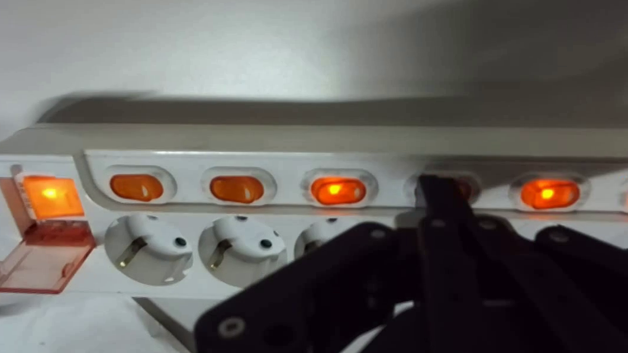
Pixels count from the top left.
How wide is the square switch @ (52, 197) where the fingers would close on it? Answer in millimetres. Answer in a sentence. The physical width of the square switch @ (52, 197) comes out to 22 mm.
